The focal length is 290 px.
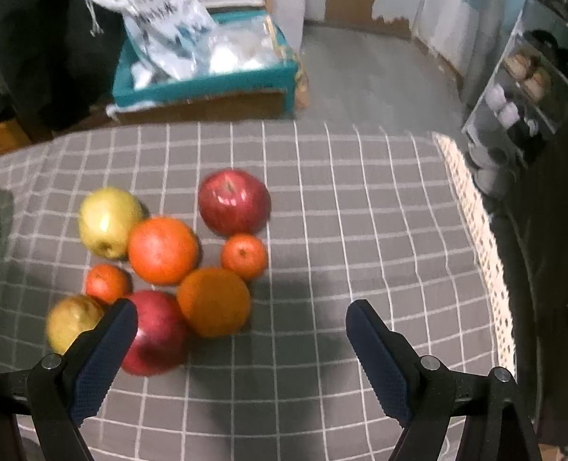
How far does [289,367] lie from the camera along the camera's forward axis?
0.240 metres

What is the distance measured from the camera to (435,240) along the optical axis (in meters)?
0.303

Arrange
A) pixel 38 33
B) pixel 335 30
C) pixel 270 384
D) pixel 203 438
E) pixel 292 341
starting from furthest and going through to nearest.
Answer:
pixel 335 30 → pixel 38 33 → pixel 292 341 → pixel 270 384 → pixel 203 438

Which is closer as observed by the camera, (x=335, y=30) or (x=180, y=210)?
(x=180, y=210)

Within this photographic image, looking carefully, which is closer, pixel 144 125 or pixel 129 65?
pixel 144 125

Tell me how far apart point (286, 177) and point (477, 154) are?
3.137ft

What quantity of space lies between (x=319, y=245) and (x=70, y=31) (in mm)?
697

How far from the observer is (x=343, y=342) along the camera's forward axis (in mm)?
258

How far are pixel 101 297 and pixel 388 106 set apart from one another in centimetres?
111.9

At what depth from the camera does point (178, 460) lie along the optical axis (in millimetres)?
167

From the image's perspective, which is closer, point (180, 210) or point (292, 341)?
point (292, 341)

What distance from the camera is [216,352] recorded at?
9.48 inches

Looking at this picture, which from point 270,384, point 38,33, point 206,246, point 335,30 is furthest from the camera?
point 335,30

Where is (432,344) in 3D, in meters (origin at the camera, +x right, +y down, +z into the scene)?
(0.159, 0.116, 0.255)

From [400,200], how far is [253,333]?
8.98 inches

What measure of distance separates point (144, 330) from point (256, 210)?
0.144 meters

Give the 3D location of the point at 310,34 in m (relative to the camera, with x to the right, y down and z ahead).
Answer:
(0.177, -1.022, 1.251)

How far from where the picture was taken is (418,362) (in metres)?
0.076

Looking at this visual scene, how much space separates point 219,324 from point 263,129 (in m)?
0.237

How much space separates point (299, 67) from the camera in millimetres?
474

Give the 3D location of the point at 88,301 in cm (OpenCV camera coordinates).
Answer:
(-15.8, 6.0, 19.0)

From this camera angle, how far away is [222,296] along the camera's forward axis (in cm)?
22.1

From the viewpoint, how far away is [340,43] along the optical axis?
1.229 metres
